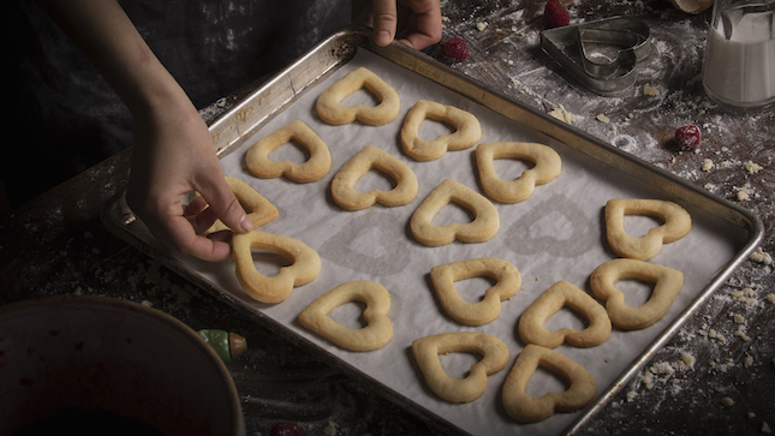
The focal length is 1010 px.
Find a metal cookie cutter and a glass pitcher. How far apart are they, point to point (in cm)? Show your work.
Metal cookie cutter: pixel (598, 49), depth ≈ 102.2 cm
Glass pitcher: pixel (751, 34), depth ≈ 93.4 cm
Difference in the image plane ≈ 12.8 cm
Depth difference = 102.2 - 93.4 = 8.8 cm
Total distance = √(difference in the image plane² + depth difference²) = √(12.8² + 8.8²) = 15.5 cm
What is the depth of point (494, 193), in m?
0.889
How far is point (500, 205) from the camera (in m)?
0.893
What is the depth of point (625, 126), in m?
0.959
